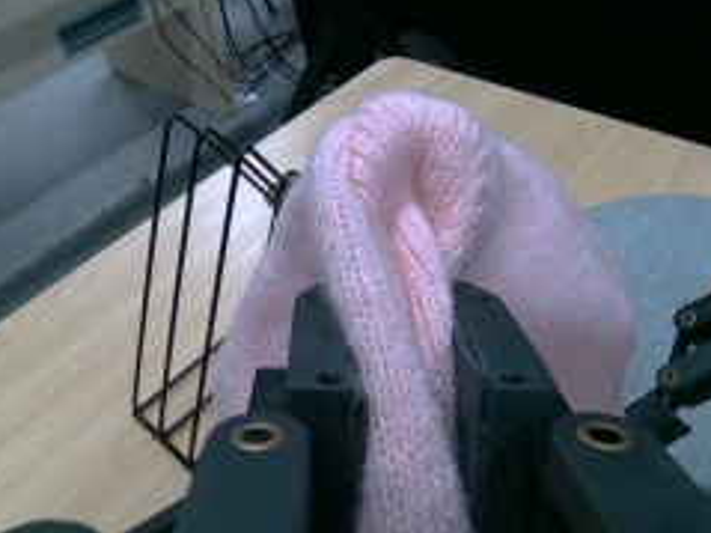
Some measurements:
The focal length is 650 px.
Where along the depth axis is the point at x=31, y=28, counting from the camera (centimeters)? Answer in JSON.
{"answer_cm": 131.9}
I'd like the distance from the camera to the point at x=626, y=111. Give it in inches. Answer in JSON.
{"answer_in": 53.7}
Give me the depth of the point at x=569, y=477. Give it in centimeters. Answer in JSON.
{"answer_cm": 6.7}
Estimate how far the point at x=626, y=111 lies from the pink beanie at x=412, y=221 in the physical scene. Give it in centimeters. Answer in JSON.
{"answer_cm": 140.6}
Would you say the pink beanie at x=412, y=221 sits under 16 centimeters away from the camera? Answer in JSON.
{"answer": true}
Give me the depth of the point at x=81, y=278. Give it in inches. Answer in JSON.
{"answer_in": 20.4}
